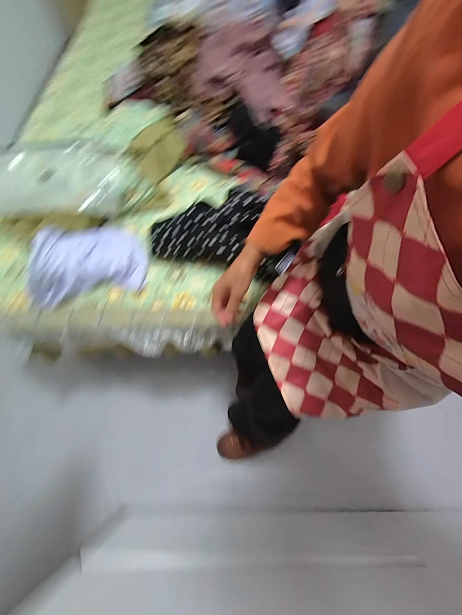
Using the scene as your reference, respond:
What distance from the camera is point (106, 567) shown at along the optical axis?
0.535m

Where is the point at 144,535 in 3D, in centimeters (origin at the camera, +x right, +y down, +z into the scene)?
(-25.9, 68.5, 71.7)

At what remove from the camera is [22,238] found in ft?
2.045

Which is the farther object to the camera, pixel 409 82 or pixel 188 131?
pixel 188 131

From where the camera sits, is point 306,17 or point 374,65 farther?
point 306,17

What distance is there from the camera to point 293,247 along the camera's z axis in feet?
1.422

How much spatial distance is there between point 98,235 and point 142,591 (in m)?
0.780

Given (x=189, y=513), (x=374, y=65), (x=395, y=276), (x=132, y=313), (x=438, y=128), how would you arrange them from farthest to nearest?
1. (x=189, y=513)
2. (x=132, y=313)
3. (x=374, y=65)
4. (x=395, y=276)
5. (x=438, y=128)

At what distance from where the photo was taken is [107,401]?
93.3cm

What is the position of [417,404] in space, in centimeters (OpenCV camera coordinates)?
(31.5, 16.4, 40.5)

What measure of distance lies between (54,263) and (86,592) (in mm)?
673

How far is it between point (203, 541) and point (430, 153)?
98.6 cm

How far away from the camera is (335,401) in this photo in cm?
43.6

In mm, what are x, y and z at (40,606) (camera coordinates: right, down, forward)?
(-337, 530, 422)

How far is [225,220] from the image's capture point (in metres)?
0.587

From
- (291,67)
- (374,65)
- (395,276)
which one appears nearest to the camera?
(395,276)

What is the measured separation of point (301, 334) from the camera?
48.5 centimetres

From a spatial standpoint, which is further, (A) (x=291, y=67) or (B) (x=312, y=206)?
(A) (x=291, y=67)

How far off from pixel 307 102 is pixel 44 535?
4.687 ft

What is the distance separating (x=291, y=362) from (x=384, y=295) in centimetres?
25.7

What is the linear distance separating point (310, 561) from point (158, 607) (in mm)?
321

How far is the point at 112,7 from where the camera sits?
3.918 ft

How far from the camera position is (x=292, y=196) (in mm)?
379
